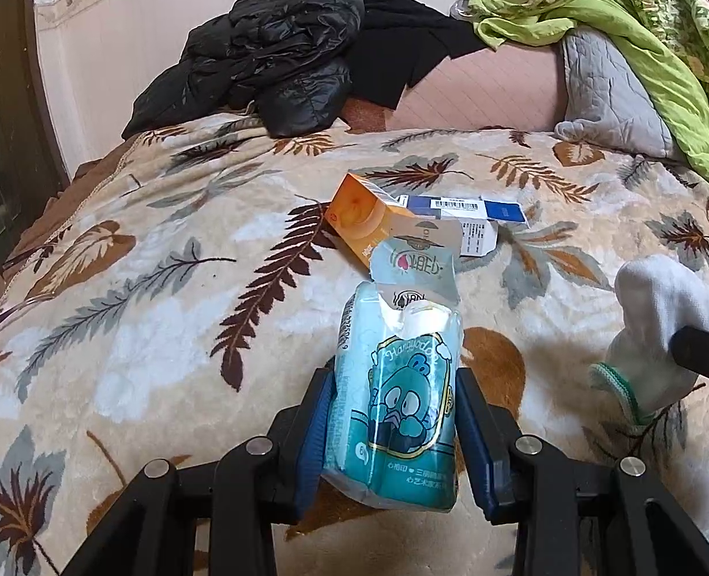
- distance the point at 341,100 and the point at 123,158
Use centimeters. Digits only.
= 42.8
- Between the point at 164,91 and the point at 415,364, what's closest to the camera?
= point at 415,364
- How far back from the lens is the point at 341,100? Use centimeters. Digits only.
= 57.3
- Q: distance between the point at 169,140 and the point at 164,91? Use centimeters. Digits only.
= 15.9
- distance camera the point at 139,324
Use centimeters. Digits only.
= 23.2
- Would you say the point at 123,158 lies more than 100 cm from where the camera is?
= nope
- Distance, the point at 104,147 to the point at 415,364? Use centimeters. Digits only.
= 119.2
